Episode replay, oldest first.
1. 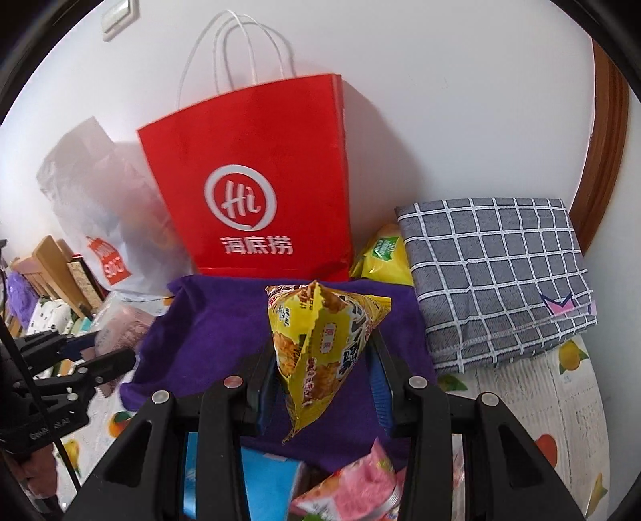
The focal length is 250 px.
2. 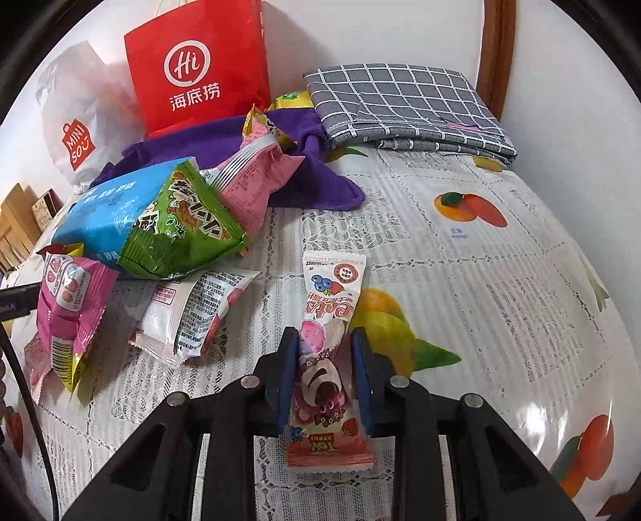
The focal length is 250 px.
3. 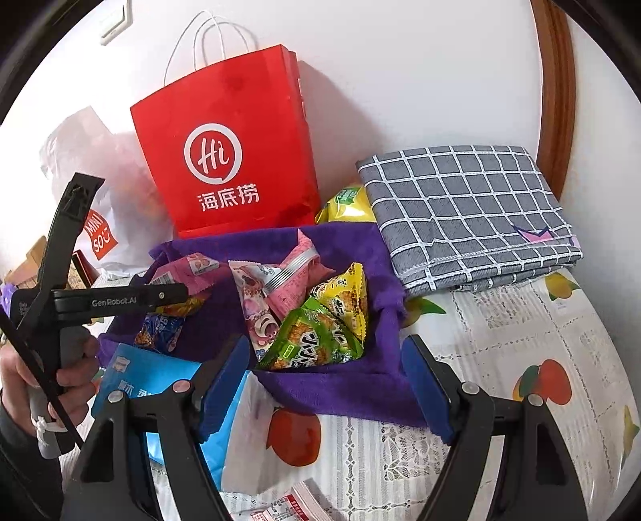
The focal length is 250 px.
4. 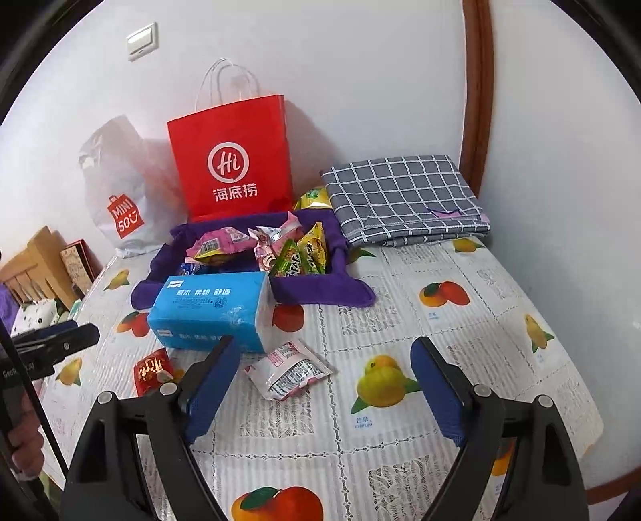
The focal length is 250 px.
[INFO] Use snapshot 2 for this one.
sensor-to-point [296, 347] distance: 0.103 meters.
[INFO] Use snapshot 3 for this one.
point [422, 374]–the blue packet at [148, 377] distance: 0.187 meters.
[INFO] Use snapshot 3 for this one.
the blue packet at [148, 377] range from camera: 0.141 meters.
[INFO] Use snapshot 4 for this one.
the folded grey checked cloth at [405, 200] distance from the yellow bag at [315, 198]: 0.189 meters.
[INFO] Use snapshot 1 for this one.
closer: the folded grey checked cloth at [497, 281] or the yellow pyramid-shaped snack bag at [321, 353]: The yellow pyramid-shaped snack bag.
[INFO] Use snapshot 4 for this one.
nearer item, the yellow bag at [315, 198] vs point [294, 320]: Point [294, 320].
